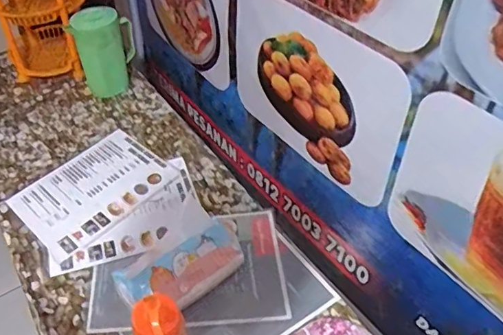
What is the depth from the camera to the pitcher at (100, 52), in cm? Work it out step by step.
Opposite edges: (87, 7), (123, 93)
Physical size across the view ≈ 22.7 cm
Size in the image = √((123 − 87)² + (93 − 7)²) = 93 px
Focal length ≈ 490 px
Distance = focal length × physical size / size in the image = 490 × 22.7 / 93 = 119.6 cm
